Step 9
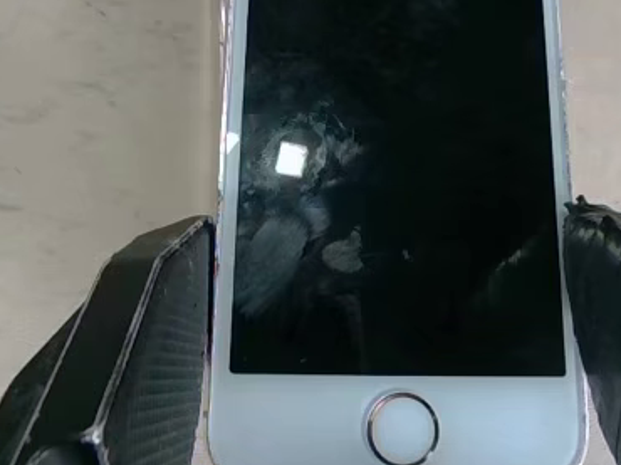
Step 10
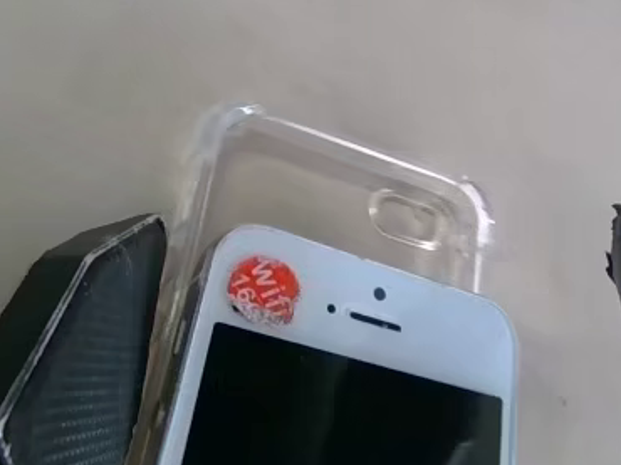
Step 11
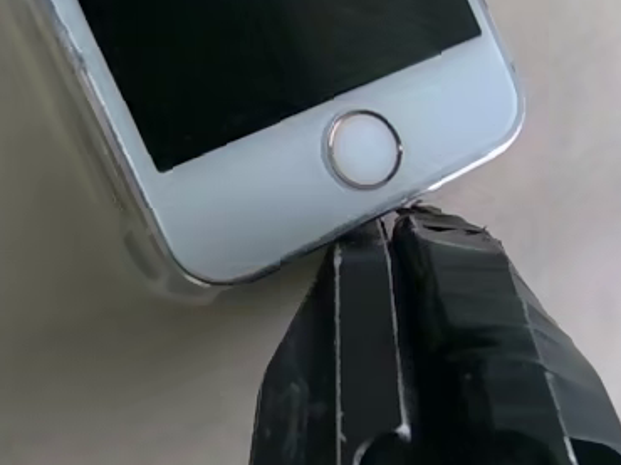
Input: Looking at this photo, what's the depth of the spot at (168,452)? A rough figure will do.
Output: 9 cm
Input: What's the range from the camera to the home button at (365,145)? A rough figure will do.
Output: 9 cm
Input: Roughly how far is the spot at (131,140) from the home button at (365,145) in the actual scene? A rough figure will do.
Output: 3 cm
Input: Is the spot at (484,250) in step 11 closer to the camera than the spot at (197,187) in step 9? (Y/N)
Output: Y
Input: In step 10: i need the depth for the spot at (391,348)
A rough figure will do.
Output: 11 cm
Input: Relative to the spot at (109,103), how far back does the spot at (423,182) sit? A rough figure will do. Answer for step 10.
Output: 2 cm
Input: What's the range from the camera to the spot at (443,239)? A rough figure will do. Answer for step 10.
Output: 13 cm
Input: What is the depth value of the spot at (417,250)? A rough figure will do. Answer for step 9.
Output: 10 cm
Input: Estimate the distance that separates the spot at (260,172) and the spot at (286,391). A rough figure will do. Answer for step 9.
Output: 3 cm
